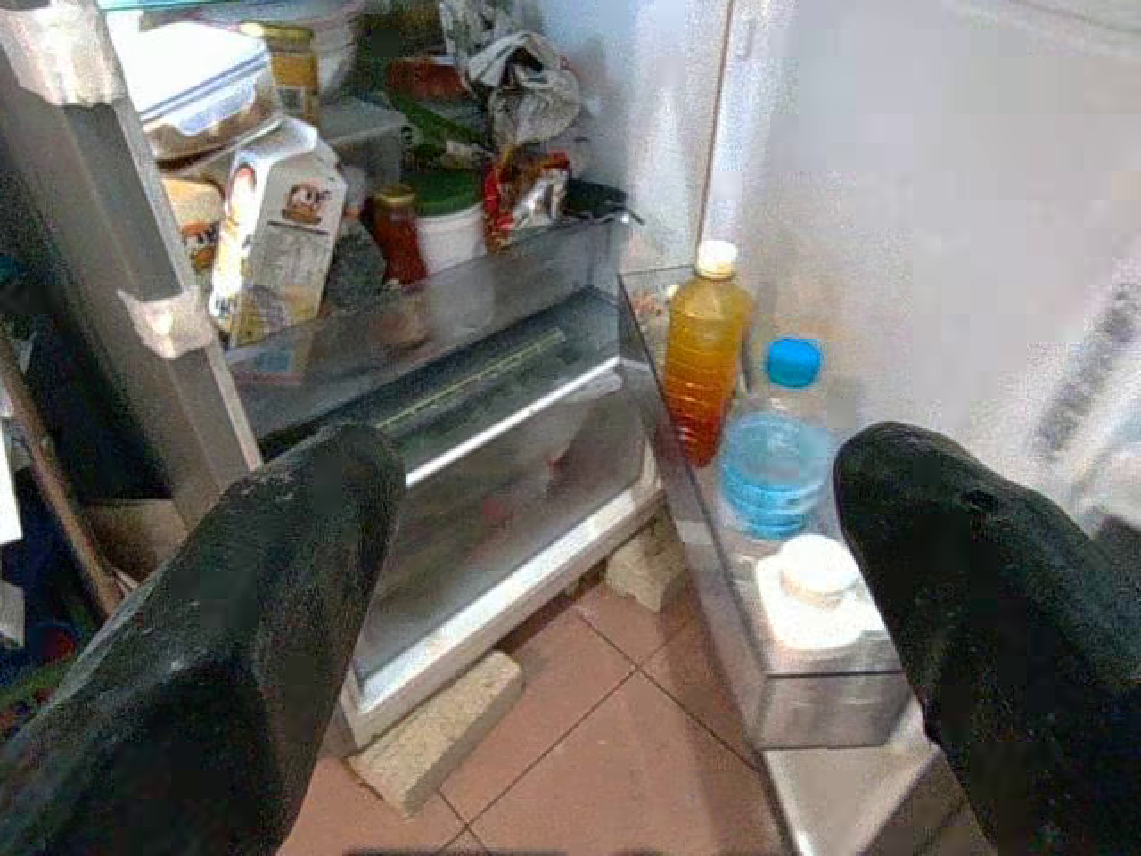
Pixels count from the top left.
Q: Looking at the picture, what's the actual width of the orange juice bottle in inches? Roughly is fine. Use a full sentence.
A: A gripper closing on the orange juice bottle needs an opening of about 2 inches.
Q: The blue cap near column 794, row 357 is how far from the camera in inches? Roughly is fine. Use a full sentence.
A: The camera sees the blue cap near column 794, row 357 at a depth of 17 inches.
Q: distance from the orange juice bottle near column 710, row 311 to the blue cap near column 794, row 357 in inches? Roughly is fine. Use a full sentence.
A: Between the orange juice bottle near column 710, row 311 and the blue cap near column 794, row 357, the distance is 5 inches.
